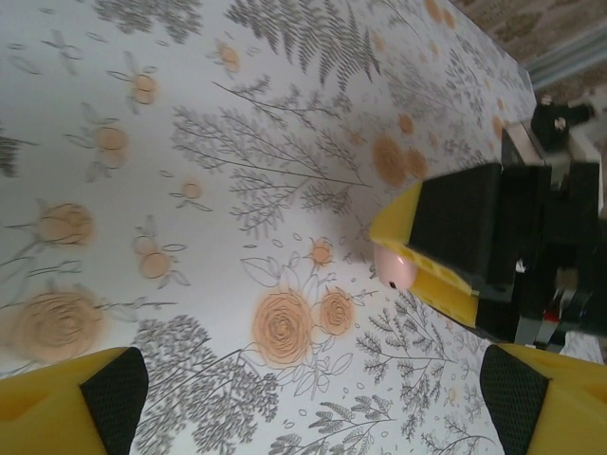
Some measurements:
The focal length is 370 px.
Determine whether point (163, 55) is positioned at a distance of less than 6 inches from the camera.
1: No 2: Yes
1
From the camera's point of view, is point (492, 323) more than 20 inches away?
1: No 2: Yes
1
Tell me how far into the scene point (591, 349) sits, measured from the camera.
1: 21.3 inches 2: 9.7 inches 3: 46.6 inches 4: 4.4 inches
1
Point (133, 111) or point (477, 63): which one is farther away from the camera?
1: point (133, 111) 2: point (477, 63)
2
